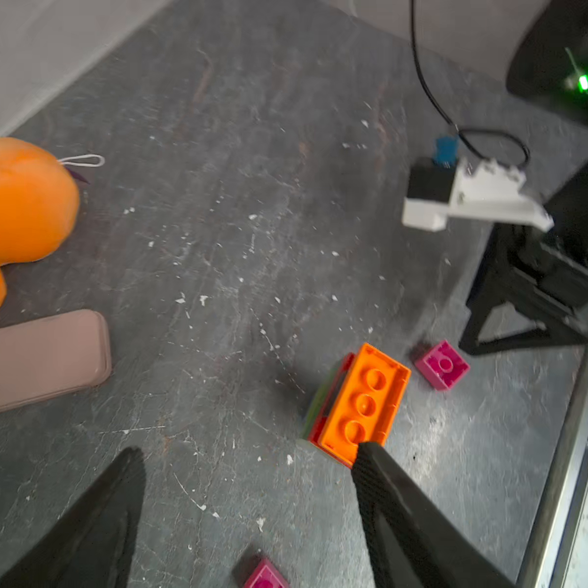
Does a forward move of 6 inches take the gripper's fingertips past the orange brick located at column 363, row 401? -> yes
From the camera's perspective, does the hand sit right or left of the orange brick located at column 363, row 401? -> left
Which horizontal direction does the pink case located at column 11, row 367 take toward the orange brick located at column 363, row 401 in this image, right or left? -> right
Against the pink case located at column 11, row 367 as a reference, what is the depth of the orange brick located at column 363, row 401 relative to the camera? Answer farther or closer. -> closer
